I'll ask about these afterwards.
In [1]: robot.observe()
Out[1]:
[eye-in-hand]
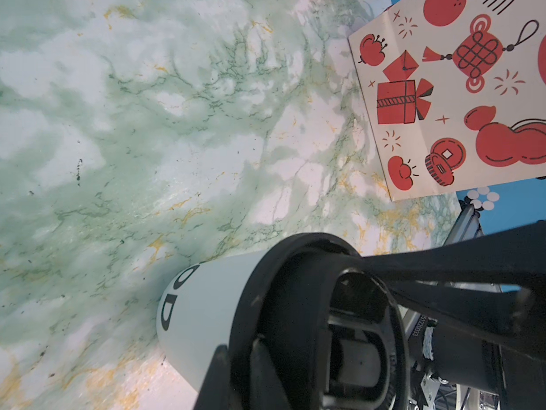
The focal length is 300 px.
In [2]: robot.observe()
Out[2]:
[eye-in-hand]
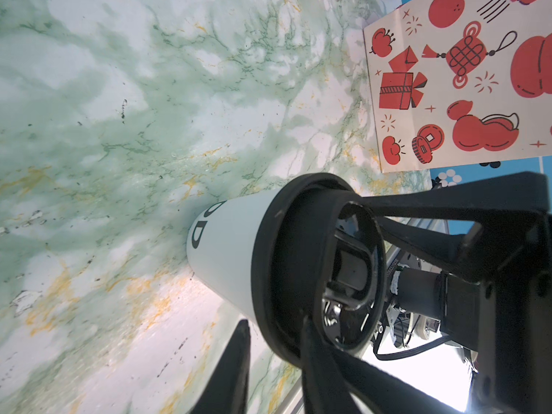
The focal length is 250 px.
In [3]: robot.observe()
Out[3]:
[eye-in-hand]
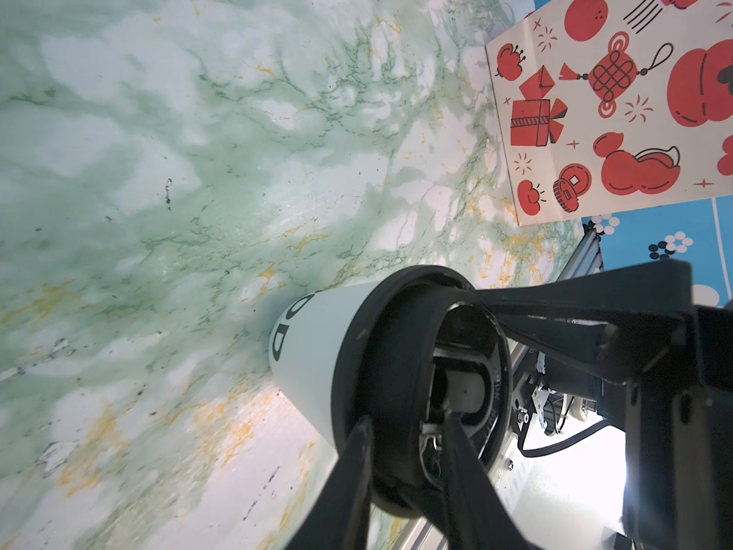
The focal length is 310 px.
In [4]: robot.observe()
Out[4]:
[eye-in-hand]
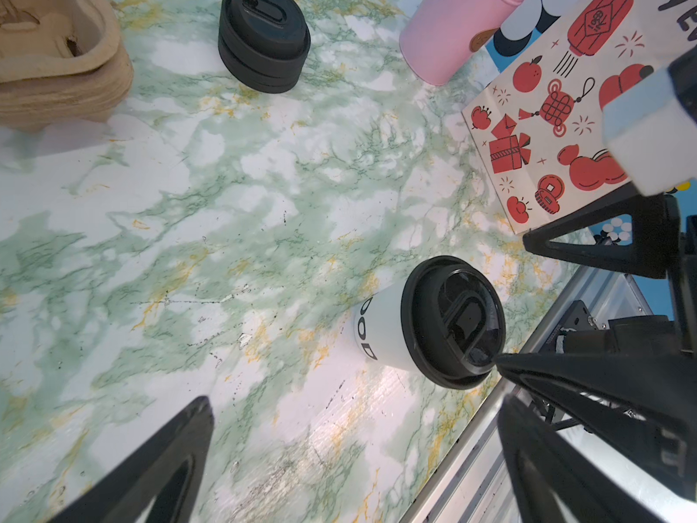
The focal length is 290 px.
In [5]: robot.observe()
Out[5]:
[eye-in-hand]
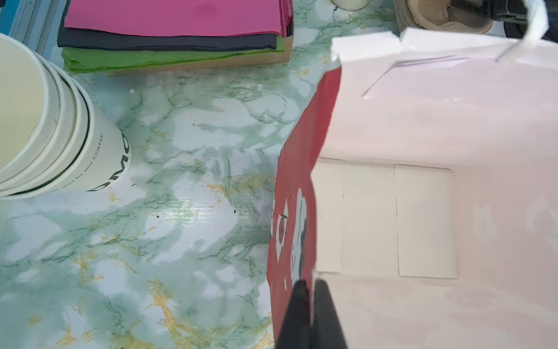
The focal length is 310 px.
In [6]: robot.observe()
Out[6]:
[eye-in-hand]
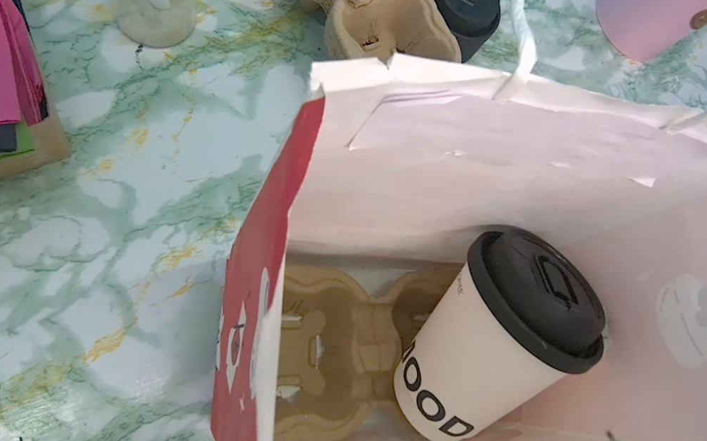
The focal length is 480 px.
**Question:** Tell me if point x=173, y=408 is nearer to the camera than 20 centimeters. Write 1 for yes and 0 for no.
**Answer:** 0

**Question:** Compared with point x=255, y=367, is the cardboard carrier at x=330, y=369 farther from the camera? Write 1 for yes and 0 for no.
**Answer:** 1

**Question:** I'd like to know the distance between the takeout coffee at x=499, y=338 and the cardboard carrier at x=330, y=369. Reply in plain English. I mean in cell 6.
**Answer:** The cardboard carrier at x=330, y=369 lies at a distance from the takeout coffee at x=499, y=338 of about 14.9 centimeters.

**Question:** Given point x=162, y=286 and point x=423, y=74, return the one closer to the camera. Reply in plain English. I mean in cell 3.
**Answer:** Weighing point x=162, y=286 against point x=423, y=74 for camera distance, the nearer is point x=162, y=286.

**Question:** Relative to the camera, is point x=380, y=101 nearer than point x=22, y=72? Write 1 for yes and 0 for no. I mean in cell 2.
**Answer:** 0

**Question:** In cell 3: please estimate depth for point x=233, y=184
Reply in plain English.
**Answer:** The camera depth at point x=233, y=184 is 18.4 centimeters.

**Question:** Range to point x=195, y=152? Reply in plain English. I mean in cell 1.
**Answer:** Point x=195, y=152 sits 21.5 centimeters from the camera.

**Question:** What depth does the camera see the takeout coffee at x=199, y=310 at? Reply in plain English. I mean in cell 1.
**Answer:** Along the camera's viewing axis, the takeout coffee at x=199, y=310 is 14.0 centimeters out.

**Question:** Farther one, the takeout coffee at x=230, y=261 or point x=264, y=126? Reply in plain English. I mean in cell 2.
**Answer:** Of the takeout coffee at x=230, y=261 and point x=264, y=126, the one with the larger depth is point x=264, y=126.

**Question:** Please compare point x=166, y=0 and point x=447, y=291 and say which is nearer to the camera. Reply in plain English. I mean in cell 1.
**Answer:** Looking at point x=166, y=0 and point x=447, y=291, what sits nearer the lens is point x=447, y=291.

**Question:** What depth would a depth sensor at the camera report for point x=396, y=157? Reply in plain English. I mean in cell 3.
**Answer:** In camera coordinates, point x=396, y=157 has a depth of 25.4 centimeters.

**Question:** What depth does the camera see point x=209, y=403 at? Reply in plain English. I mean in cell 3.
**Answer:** From the lens, point x=209, y=403 is about 18.0 centimeters away.

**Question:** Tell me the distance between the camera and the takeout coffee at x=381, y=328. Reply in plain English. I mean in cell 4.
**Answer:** The takeout coffee at x=381, y=328 lies at roughly 23.6 centimeters from the camera.

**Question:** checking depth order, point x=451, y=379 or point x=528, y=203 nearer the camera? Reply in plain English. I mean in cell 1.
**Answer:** When point x=451, y=379 and point x=528, y=203 are compared by distance to the camera, the closer is point x=451, y=379.

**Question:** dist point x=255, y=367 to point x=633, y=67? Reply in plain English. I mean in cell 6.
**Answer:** A string stretched from point x=255, y=367 to point x=633, y=67 would measure 62.3 centimeters.

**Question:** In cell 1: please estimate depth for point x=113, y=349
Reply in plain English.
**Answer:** Relative to the camera, point x=113, y=349 sits at a depth of 16.4 centimeters.

